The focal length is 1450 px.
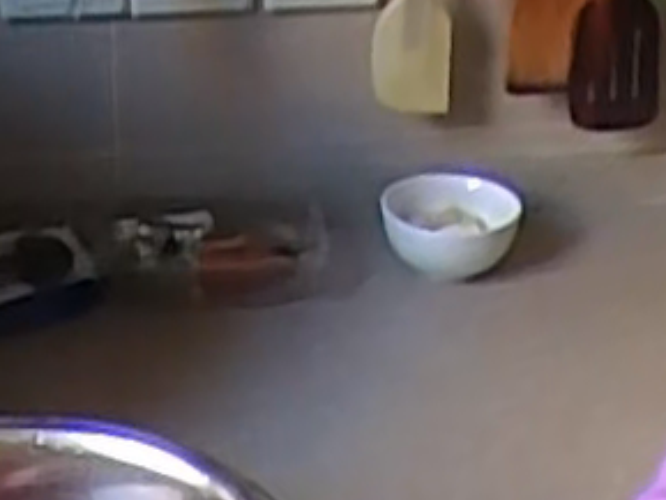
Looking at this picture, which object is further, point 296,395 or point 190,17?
point 190,17

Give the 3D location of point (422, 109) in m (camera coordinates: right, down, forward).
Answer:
(0.066, -0.103, 1.056)

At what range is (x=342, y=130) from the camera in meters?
1.082

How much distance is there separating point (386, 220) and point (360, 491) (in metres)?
0.257

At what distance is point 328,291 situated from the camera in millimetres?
1013

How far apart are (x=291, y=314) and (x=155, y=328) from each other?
9.2 cm

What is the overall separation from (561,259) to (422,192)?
11.3 cm

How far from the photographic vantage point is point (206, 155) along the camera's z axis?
1095 mm

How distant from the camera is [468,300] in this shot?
101.4cm

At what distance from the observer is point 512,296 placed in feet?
3.374

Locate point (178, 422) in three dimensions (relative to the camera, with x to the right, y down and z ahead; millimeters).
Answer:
(-93, 104, 889)

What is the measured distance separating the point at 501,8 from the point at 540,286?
0.664ft

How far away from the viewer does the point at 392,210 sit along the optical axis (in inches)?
40.40

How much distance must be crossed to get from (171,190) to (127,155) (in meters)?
0.044

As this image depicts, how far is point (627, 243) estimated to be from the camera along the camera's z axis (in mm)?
1088

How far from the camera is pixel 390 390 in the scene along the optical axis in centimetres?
94.1

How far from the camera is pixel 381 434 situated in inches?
34.84

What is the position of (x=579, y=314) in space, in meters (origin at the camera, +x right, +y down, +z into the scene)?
(0.176, 0.046, 1.036)

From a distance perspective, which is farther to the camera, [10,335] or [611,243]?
[611,243]

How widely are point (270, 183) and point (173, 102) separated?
95 millimetres

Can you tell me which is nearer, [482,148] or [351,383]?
[351,383]
